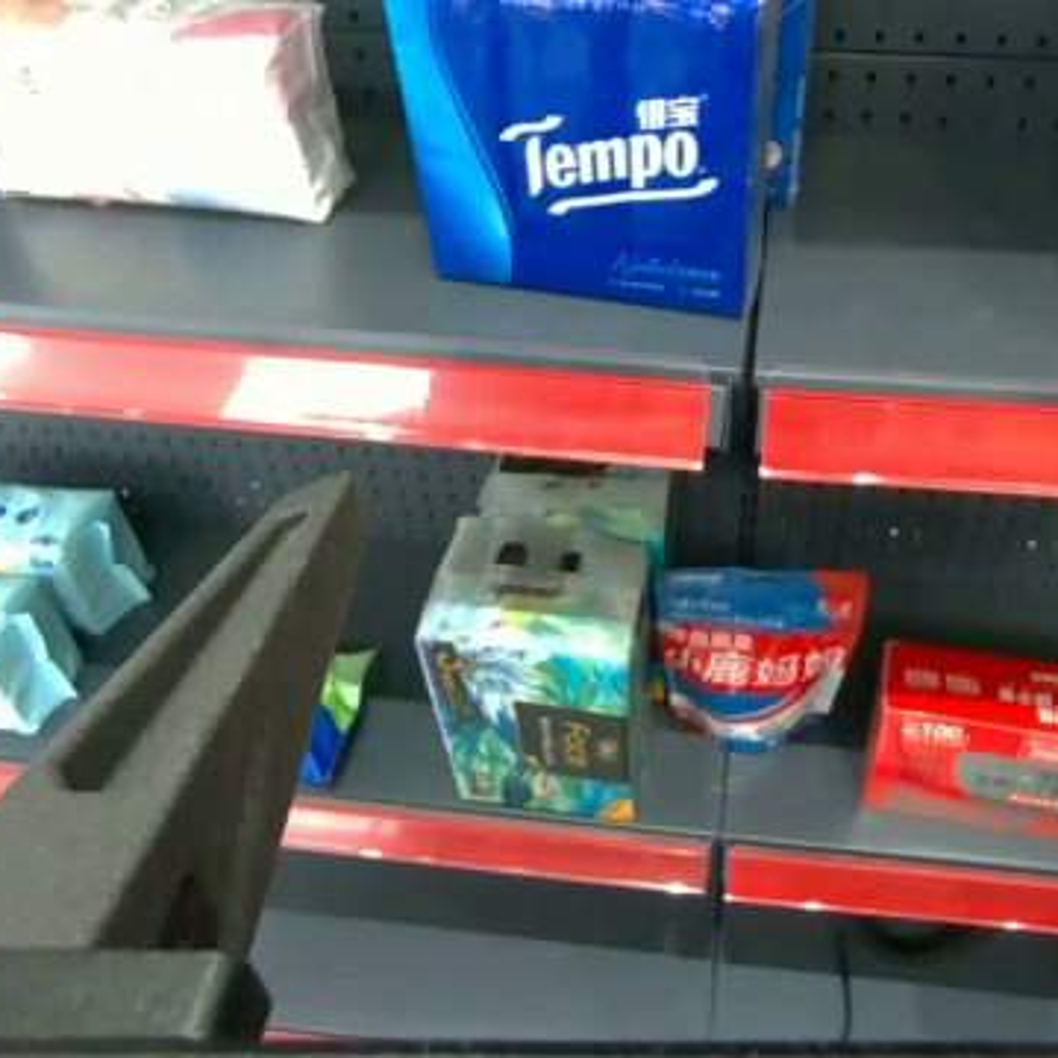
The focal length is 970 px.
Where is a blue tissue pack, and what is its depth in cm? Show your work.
Position in the image: (583, 101)
Opposite edges: (415, 158), (765, 158)
Span in the image = 765 - 415 = 350 px
Actual span ≈ 16.0 cm
Distance from the camera = focal length × actual span / span in the image = 970 × 16.0 / 350 = 44.3 cm
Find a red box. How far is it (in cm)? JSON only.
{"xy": [1027, 747], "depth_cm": 64.7}
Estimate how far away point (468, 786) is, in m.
0.686
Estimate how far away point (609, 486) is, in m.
0.697
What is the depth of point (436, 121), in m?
0.427
